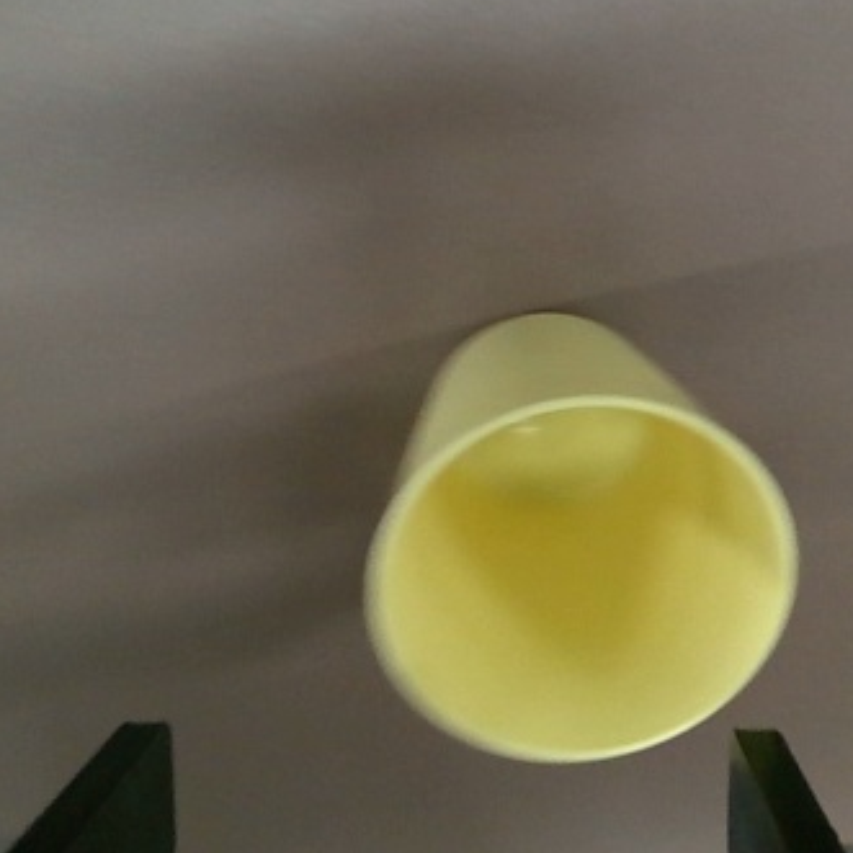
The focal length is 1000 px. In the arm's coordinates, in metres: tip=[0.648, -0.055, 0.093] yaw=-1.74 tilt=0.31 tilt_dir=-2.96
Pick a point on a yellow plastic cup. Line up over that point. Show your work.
Yellow plastic cup: pixel (581, 565)
Where the gripper would land: (440, 561)
Error right in the image ≈ 0.034 m
Error up in the image ≈ -0.015 m
Image right, in the arm's axes = (cos(yaw), sin(yaw)) = (cos(-1.74), sin(-1.74)) = (-0.168, -0.986)
Image up, in the arm's axes = (-sin(yaw), cos(yaw)) = (0.986, -0.168)
Move = error right · image right + error up · image up = 0.034 · (-0.168, -0.986) + (-0.015) · (0.986, -0.168) = (-0.021, -0.031) m
Target = tip + move = (0.648, -0.055) + (-0.021, -0.031) = (0.627, -0.086) m
Distance to move = √((-0.021)² + (-0.031)²) = 0.037 m
Already lined up (within 0.02 m)? 0.037 ≥ 0.02, so no
